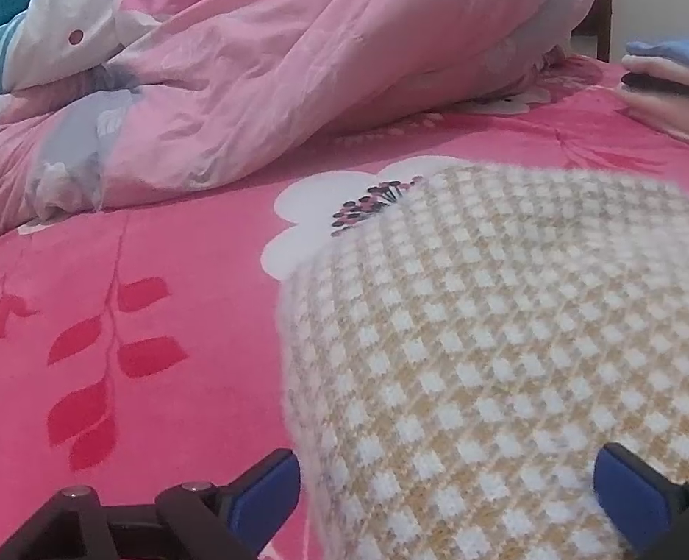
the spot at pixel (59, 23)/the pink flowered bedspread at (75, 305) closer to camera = the pink flowered bedspread at (75, 305)
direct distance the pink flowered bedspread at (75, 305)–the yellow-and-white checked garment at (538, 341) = 14.9 inches
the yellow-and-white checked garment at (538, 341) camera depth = 6.8 inches
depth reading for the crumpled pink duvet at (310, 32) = 21.2 inches
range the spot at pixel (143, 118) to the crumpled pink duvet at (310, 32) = 8.3 inches
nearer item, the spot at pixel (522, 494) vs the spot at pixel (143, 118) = the spot at pixel (522, 494)
